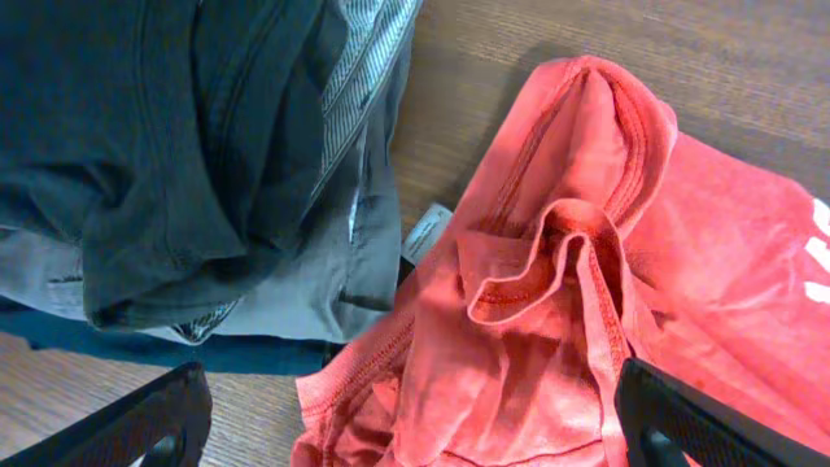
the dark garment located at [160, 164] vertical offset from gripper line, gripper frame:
up 1 inch
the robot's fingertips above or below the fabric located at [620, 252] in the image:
below
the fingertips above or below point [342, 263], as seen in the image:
below
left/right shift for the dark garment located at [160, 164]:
left 4 inches
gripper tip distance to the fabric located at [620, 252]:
4 inches
